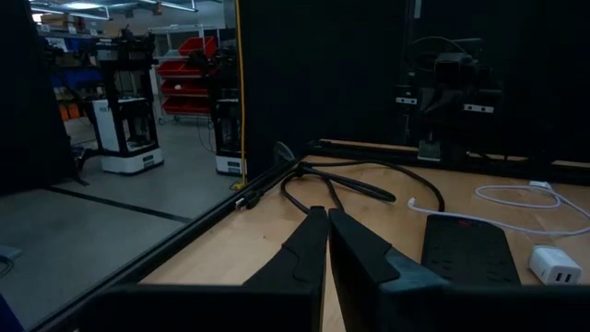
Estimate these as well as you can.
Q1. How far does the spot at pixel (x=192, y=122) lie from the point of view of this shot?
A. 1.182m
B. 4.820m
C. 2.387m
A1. B.

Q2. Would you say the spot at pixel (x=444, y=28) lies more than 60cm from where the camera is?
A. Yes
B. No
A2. A.

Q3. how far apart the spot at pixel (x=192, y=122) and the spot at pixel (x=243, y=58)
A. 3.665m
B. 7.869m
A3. A.

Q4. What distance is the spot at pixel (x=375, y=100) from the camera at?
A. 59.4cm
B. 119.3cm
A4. B.

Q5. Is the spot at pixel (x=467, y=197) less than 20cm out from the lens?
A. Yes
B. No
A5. B.

